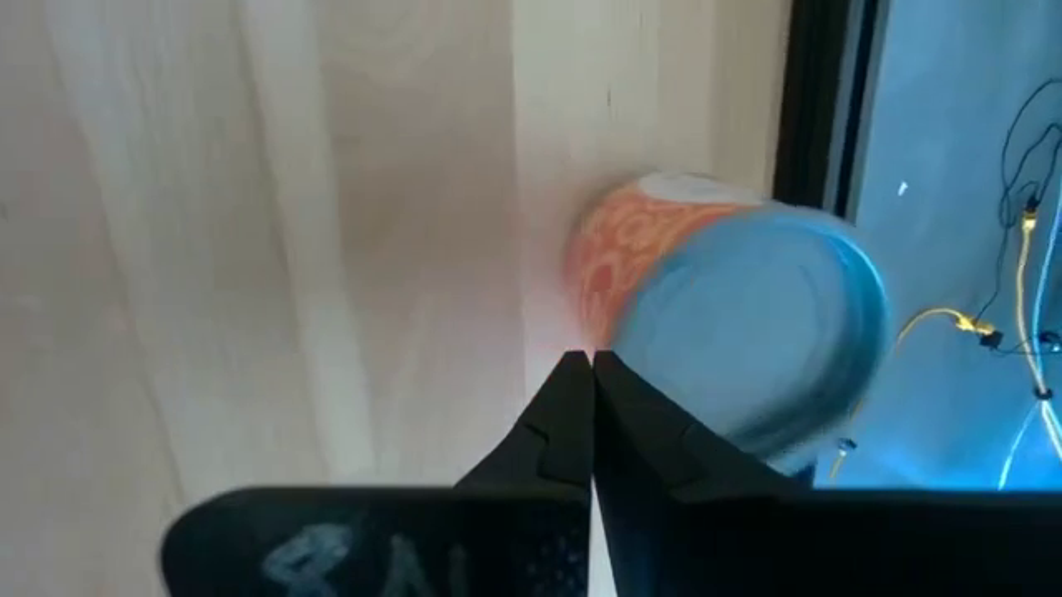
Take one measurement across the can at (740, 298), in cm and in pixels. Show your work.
True span ≈ 8.1 cm
Edge pixels: (602, 200), (867, 388)
Apparent span = √((867 − 602)² + (388 − 200)²) = 325 px
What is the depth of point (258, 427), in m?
0.131
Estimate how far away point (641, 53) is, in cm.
14.9
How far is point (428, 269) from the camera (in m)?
0.139
